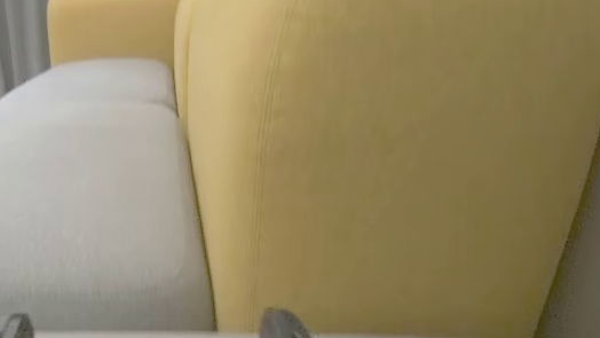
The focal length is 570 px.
what's the gap in depth from the spot at (457, 293) to the spot at (168, 235)
Measure in inches.
4.8
Estimate how far the spot at (168, 235) lies from the spot at (457, 293) in the physical scene. Measure in inches.
12.8
Which is closest to the camera between the spot at (125, 24) and the spot at (213, 196)?
spot at (213, 196)
Is it the spot at (162, 84) or the spot at (399, 126) that's closer to the camera?
spot at (399, 126)
Would the spot at (69, 253) be more than 12 in from the camera in this shot? (yes/no)
yes
Between the spot at (213, 196) and the spot at (69, 253), how far is it, in inches?
7.0
